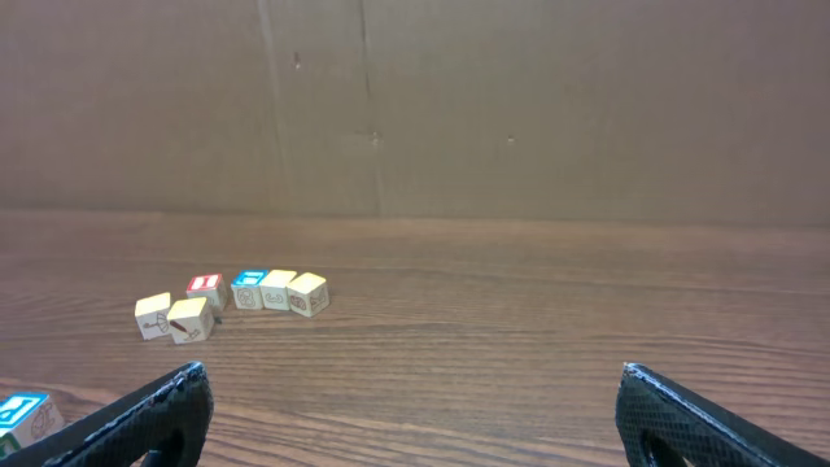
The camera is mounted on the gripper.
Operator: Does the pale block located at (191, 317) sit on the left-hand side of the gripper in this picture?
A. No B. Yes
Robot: B
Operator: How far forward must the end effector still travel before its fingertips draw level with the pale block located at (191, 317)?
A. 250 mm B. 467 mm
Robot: A
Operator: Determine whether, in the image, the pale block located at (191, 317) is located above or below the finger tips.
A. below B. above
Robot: B
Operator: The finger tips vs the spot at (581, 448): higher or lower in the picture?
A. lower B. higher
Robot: B
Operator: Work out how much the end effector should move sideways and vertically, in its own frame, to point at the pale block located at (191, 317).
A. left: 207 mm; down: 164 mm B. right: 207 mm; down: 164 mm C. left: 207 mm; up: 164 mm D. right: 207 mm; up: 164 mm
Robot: A
